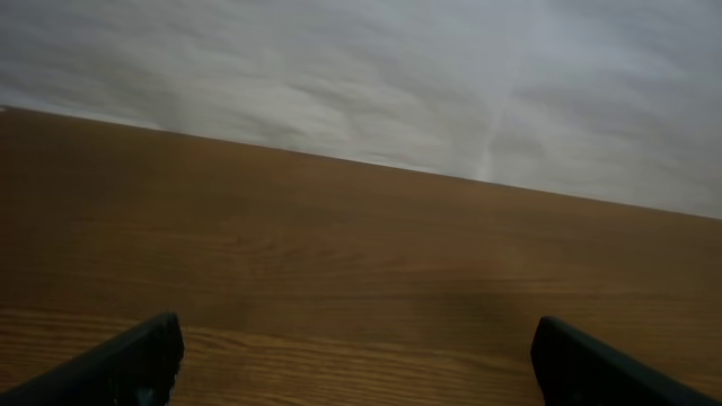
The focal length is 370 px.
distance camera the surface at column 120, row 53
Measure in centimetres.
55.7 cm or so.
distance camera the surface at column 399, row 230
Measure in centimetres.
47.7 cm or so.
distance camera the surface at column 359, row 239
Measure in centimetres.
44.5 cm or so.
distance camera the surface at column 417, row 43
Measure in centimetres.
55.4 cm or so.
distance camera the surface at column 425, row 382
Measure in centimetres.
28.9 cm or so.
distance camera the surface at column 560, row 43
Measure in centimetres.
55.4 cm or so.
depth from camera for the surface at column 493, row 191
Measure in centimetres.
I'd say 64.2 cm.
